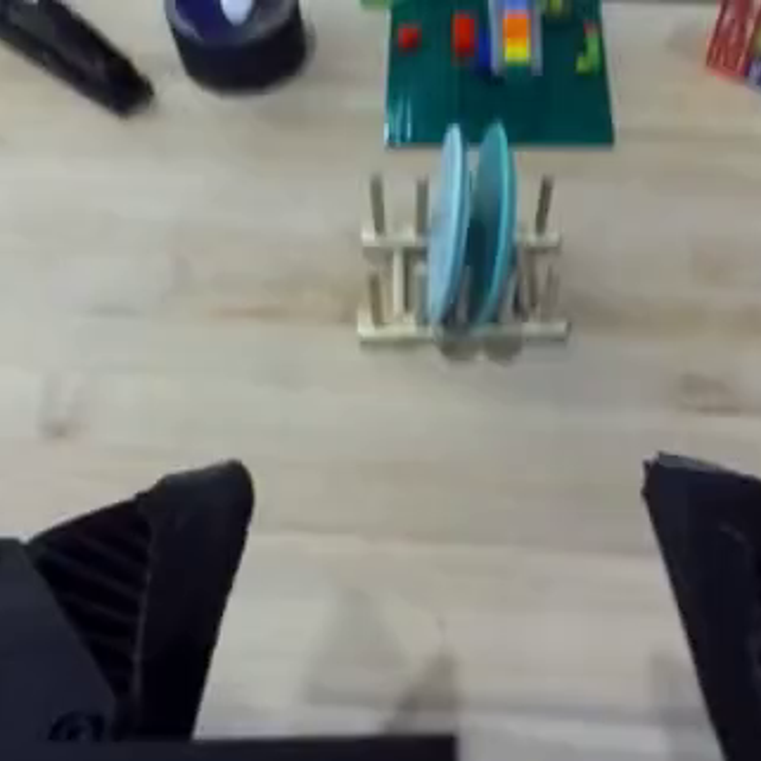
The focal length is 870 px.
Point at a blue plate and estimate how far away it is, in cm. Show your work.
Location: (449, 193)
Endpoints: (444, 324), (451, 127)
Apparent span = sqrt((451 - 444)^2 + (324 - 127)^2) = 197 px
Real span: about 10.7 cm
Depth = focal length * real span / apparent span = 870 * 10.7 / 197 = 47.3 cm
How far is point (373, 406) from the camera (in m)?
0.515
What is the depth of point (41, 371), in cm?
52.6
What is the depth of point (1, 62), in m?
0.642
